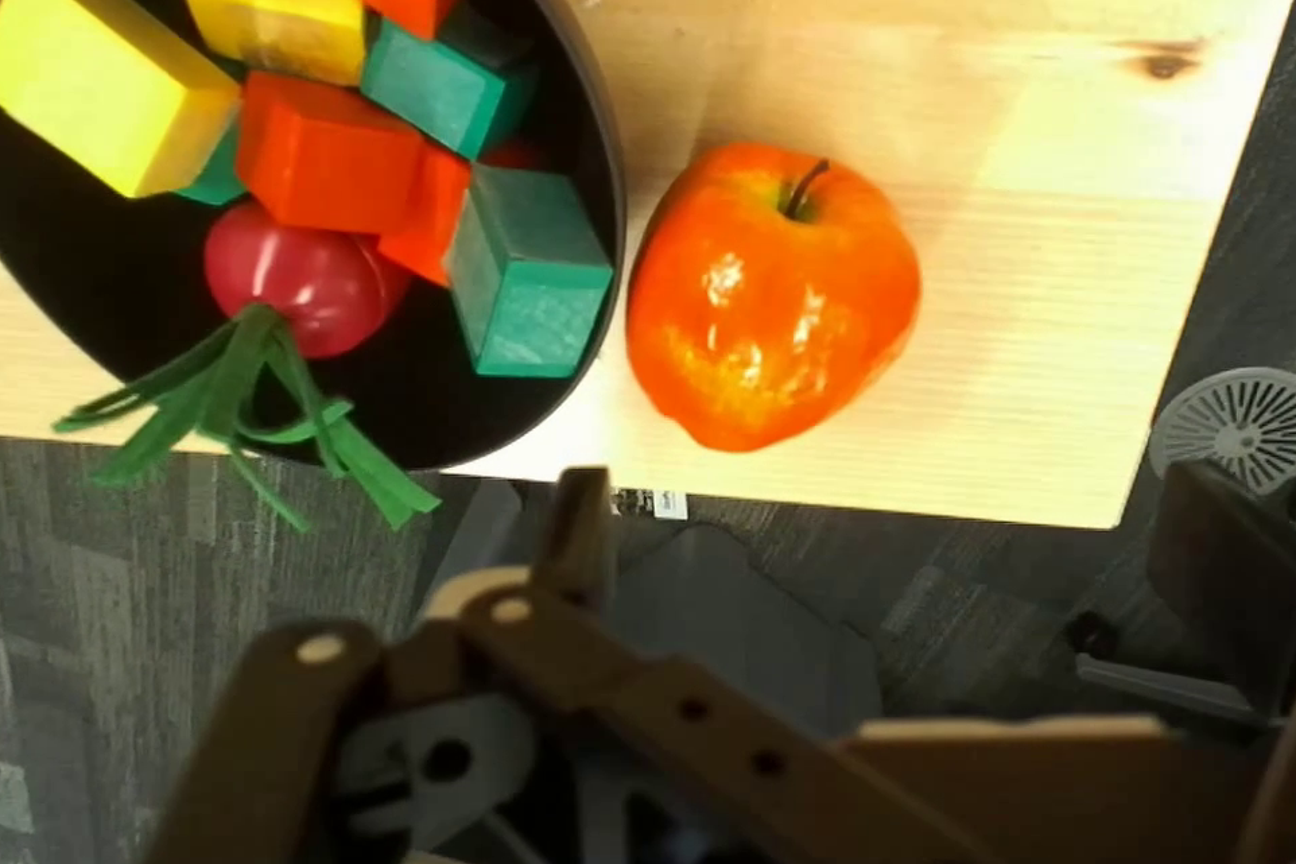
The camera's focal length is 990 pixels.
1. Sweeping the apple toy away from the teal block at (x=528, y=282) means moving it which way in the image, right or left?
right
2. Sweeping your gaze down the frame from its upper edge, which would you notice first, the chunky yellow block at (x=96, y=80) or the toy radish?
the chunky yellow block
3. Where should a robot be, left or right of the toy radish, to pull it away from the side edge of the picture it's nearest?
right
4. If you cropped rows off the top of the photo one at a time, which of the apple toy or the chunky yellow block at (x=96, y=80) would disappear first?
the chunky yellow block
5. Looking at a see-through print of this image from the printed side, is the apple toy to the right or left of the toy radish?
right
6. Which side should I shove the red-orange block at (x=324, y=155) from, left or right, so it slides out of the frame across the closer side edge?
right
